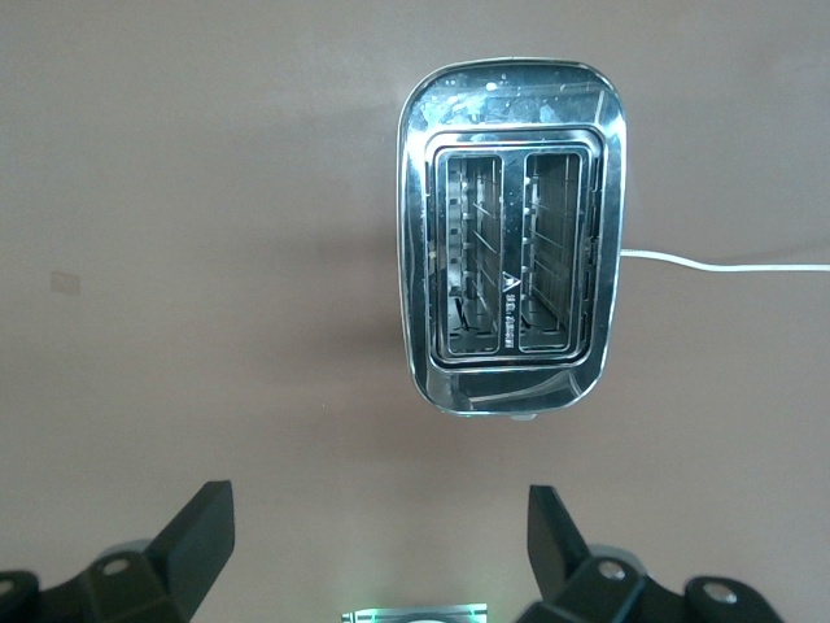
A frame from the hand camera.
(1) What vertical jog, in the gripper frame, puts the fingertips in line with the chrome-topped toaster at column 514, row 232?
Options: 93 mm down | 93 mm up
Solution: 93 mm up
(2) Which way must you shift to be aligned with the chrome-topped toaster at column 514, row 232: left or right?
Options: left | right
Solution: right
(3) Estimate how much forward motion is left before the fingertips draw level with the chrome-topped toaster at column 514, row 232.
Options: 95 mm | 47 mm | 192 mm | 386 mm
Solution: 192 mm
